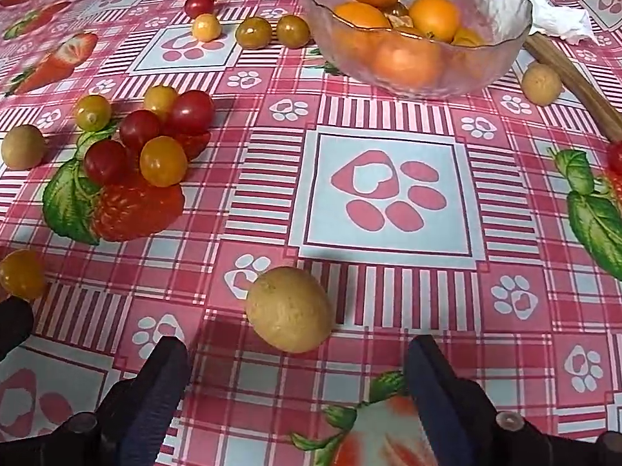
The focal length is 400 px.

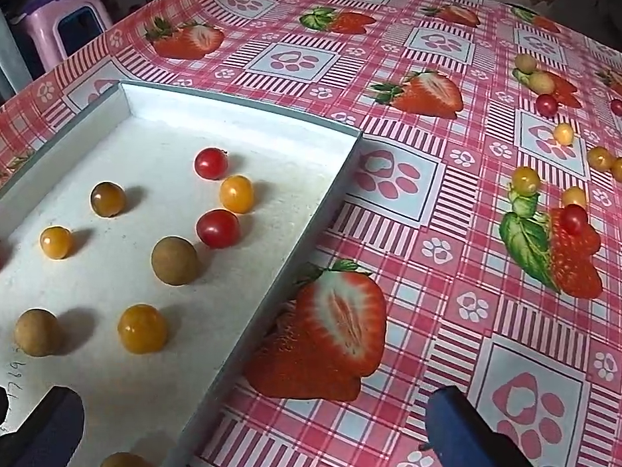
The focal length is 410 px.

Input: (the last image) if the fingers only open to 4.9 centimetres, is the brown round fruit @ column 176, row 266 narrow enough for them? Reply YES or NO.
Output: YES.
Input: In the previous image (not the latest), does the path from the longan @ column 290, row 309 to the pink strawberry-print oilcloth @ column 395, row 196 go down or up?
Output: Up.
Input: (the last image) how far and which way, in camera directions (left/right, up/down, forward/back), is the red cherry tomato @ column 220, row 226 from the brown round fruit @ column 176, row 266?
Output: 2.1 centimetres to the right, 2.2 centimetres up, 1.6 centimetres forward.
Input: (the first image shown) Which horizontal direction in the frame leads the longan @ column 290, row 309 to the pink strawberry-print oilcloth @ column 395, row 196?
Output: Right.
